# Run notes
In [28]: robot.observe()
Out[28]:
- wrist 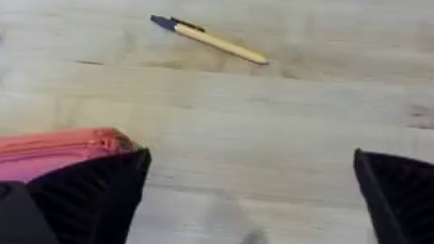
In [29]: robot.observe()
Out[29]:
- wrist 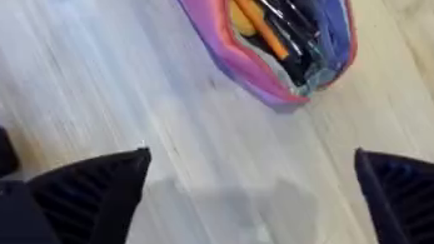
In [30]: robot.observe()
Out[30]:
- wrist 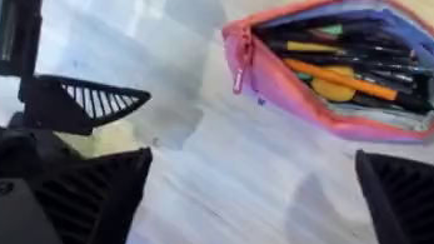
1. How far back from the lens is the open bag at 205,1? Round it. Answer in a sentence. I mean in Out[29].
The camera sees the open bag at 205,1 at a depth of 0.40 meters.
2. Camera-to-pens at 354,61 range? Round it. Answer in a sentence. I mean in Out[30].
The depth at the pens at 354,61 is 0.42 meters.
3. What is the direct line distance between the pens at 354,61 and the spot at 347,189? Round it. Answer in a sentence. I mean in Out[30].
In the real scene, the pens at 354,61 and the spot at 347,189 are separated by 0.13 meters, point to point.
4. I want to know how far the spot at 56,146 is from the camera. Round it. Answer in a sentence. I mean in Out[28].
The distance between the camera and the spot at 56,146 comes out to 0.41 meters.
